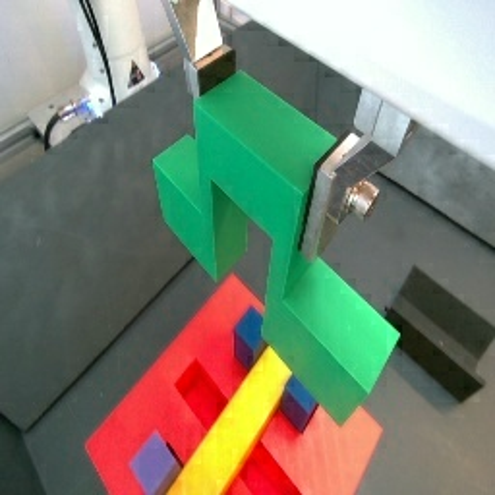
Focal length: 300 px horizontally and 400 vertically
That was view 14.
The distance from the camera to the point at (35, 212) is three hundred seventy-seven millimetres.
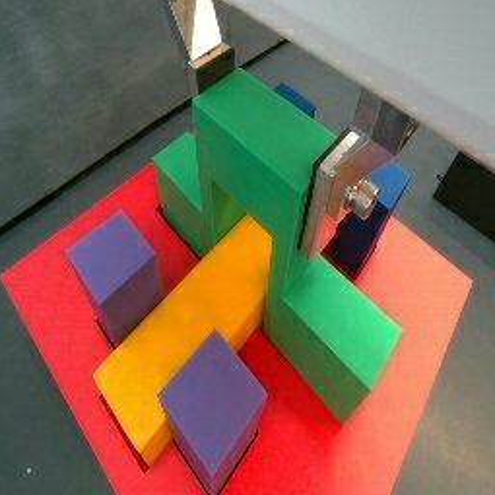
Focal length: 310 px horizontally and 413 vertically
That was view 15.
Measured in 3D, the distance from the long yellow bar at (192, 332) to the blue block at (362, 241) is one hundred eleven millimetres.
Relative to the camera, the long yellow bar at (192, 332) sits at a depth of one hundred fifty-three millimetres.
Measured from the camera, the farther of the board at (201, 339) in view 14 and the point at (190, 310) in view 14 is the point at (190, 310) in view 14.
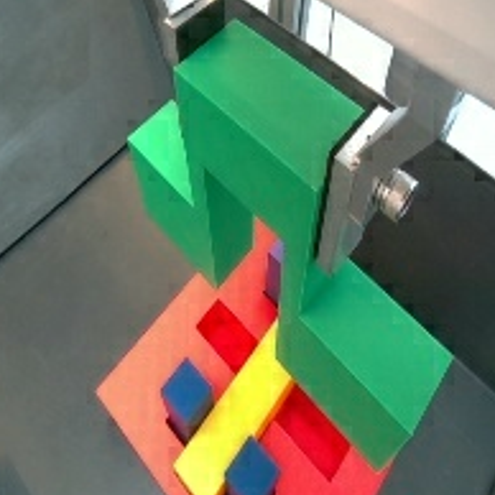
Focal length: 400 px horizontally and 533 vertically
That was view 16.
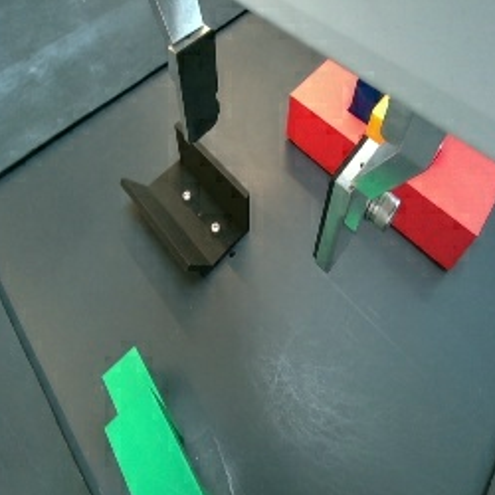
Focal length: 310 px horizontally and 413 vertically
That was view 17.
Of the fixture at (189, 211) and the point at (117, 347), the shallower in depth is the point at (117, 347).
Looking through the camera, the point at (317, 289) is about three hundred thirty millimetres away.
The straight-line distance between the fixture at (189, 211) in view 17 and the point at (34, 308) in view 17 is one hundred eighty millimetres.
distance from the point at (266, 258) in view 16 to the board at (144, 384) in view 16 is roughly one hundred fifty-eight millimetres
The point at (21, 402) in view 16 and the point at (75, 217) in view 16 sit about one hundred eighty-three millimetres from each other.
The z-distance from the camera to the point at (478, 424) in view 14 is three hundred seventy-nine millimetres.
